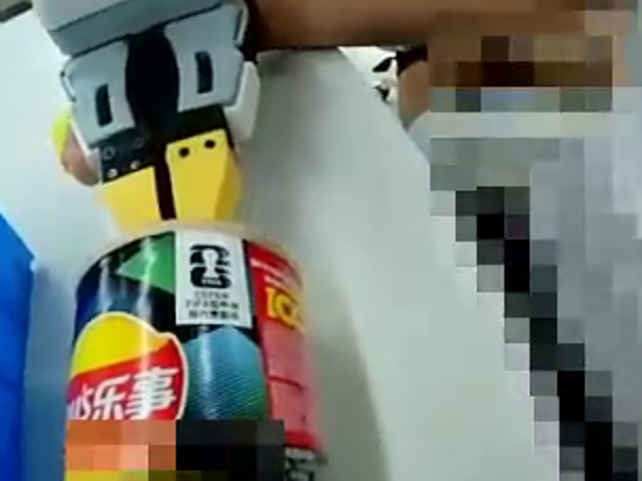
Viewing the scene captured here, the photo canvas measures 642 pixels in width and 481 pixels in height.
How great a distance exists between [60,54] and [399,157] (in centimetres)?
34.2

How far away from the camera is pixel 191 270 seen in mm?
98

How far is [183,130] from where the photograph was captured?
0.501ft

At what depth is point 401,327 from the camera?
0.16 meters

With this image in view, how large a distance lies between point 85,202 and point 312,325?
0.458 ft

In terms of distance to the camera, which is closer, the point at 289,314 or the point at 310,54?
the point at 289,314

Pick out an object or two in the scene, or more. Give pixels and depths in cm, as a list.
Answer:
- white counter (405, 318): 16.4 cm
- chip container (189, 446): 7.4 cm

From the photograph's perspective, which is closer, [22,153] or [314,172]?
[314,172]

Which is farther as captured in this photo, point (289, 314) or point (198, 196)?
point (198, 196)

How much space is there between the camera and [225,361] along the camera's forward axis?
0.284 ft

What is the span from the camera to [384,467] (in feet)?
0.42

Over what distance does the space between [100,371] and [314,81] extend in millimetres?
231

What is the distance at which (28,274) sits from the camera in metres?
0.18

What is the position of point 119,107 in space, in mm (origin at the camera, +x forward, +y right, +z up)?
(161, -75, 57)

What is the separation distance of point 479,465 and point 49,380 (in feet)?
0.55

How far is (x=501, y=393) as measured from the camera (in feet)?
0.48

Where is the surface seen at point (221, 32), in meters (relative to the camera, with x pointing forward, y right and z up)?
(0.176, -0.036, 0.092)

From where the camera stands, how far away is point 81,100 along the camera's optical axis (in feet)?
0.54
